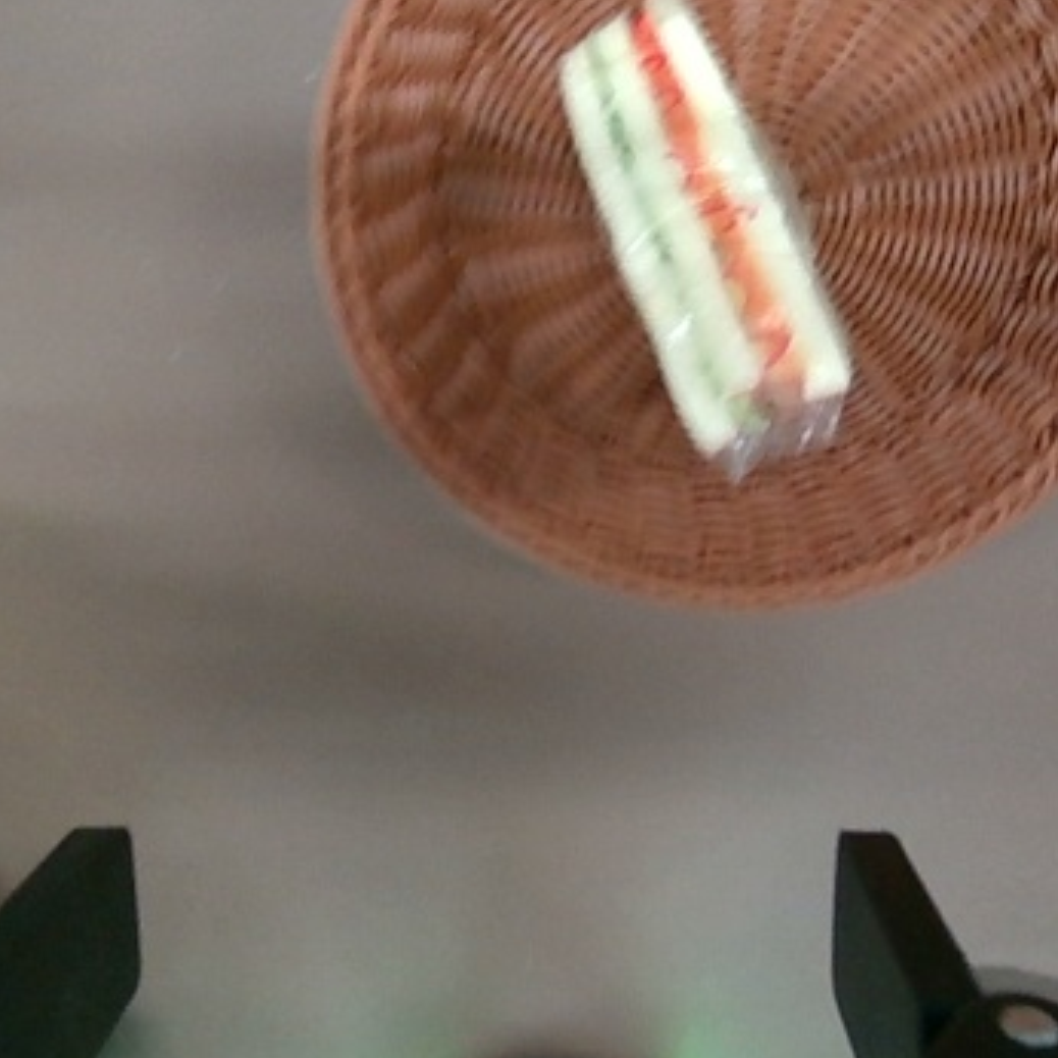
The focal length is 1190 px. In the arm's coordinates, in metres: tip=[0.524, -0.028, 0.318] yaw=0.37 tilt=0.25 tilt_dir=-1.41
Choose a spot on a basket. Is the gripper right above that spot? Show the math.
Basket: at (484, 435)
Going straight down, the gripper lands at: (586, 281)
Offset right in the image ≈ -0.038 m
Offset up in the image ≈ -0.054 m
Image right, in the arm's axes = (cos(yaw), sin(yaw)) = (cos(0.37), sin(0.37)) = (0.932, 0.362)
Image up, in the arm's axes = (-sin(yaw), cos(yaw)) = (-0.362, 0.932)
Move = offset right × image right + offset up × image up = -0.038 × (0.932, 0.362) + (-0.054) × (-0.362, 0.932) = (-0.016, -0.064) m
Target = tip + move = (0.524, -0.028) + (-0.016, -0.064) = (0.508, -0.092) m
Distance to move = √((-0.016)² + (-0.064)²) = 0.066 m
Lined up (within 0.02 m)? 0.066 ≥ 0.02, so no
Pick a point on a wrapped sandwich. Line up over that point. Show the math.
Wrapped sandwich: at (704, 230)
Going straight down, the gripper lands at: (586, 281)
Offset right in the image ≈ 0.038 m
Offset up in the image ≈ 0.036 m
Image right, in the arm's axes = (cos(yaw), sin(yaw)) = (cos(0.37), sin(0.37)) = (0.932, 0.362)
Image up, in the arm's axes = (-sin(yaw), cos(yaw)) = (-0.362, 0.932)
Move = offset right × image right + offset up × image up = 0.038 × (0.932, 0.362) + 0.036 × (-0.362, 0.932) = (0.022, 0.047) m
Target = tip + move = (0.524, -0.028) + (0.022, 0.047) = (0.546, 0.019) m
Distance to move = √(0.022² + 0.047²) = 0.052 m
Lined up to begin with (within 0.02 m)? 0.052 ≥ 0.02, so no
